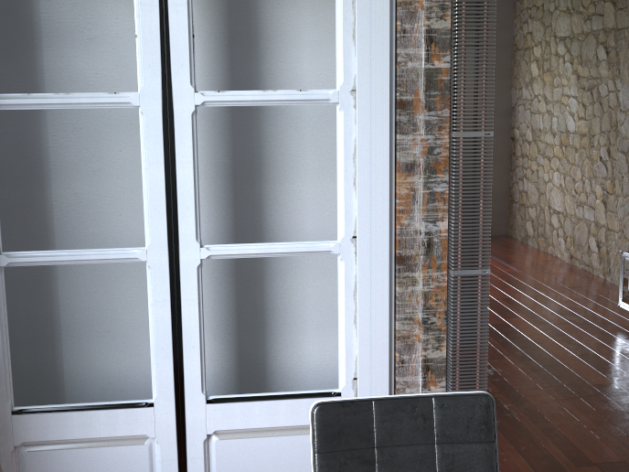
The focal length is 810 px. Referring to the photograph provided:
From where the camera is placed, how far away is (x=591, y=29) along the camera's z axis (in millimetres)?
7162

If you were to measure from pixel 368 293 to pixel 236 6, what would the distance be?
0.99m

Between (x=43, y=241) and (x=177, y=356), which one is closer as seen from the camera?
(x=177, y=356)

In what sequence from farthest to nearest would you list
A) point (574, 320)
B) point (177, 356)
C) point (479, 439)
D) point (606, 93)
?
1. point (606, 93)
2. point (574, 320)
3. point (177, 356)
4. point (479, 439)

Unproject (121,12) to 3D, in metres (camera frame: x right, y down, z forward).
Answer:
(-0.60, -0.69, 2.49)

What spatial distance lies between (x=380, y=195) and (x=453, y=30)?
0.50m

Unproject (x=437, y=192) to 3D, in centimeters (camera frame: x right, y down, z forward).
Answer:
(35, -13, 234)

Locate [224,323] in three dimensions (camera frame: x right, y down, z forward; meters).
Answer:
(-0.30, 0.29, 2.69)

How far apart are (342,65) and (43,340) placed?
4.31ft

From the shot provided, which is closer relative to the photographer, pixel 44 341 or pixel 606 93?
pixel 44 341

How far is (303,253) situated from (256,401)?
1.50ft

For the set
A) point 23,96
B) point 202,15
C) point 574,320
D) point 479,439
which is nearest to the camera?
point 479,439

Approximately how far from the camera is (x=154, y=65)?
2.18 metres

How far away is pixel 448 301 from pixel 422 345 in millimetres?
151

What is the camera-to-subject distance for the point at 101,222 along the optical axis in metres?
2.59

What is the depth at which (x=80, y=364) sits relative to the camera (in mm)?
2656

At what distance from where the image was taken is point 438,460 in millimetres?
1850

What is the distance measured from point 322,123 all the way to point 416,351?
0.79 metres

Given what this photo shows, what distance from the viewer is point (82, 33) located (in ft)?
8.15

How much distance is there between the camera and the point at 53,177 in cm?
255

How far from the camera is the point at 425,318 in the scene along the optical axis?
2.40m

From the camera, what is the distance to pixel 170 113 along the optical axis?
2211 mm

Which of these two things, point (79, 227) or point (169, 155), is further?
point (79, 227)
